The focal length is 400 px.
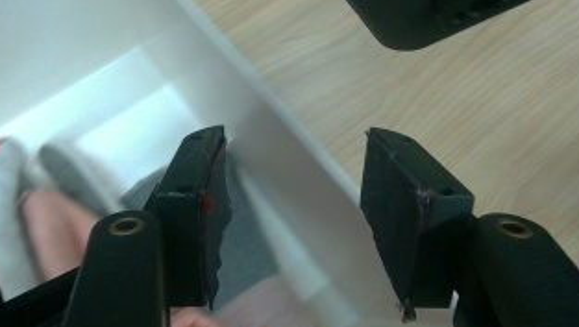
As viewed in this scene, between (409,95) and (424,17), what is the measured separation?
0.252m

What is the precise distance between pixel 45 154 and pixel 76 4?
0.344 feet

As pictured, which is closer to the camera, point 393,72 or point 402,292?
point 402,292

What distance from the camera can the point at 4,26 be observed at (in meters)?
0.233

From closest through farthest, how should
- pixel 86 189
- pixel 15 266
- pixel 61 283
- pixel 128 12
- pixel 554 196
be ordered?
pixel 61 283
pixel 15 266
pixel 86 189
pixel 128 12
pixel 554 196

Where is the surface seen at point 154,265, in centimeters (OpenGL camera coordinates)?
(-2.0, -1.5, -5.9)

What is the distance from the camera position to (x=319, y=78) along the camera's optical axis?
338mm

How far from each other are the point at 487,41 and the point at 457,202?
1.142 feet

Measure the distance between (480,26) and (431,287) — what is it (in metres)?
0.360

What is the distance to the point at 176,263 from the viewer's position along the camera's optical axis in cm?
7.2

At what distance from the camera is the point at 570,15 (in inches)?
15.16

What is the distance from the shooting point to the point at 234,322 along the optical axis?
26.5 cm

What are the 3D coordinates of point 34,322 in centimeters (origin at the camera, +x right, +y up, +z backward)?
(-3.9, -2.4, -5.9)

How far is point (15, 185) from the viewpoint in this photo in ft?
0.622

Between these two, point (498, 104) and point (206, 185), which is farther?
point (498, 104)

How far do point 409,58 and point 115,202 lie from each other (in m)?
0.266

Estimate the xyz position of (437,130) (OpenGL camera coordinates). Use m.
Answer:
(0.118, 0.027, -0.332)

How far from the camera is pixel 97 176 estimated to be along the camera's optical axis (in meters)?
0.288

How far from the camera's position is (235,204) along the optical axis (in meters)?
0.293

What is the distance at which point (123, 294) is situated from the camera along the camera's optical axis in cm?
5.3

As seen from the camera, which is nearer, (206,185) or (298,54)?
(206,185)

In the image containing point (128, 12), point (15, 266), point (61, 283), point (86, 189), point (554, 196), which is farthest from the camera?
point (554, 196)

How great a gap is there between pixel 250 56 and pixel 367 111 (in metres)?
0.109
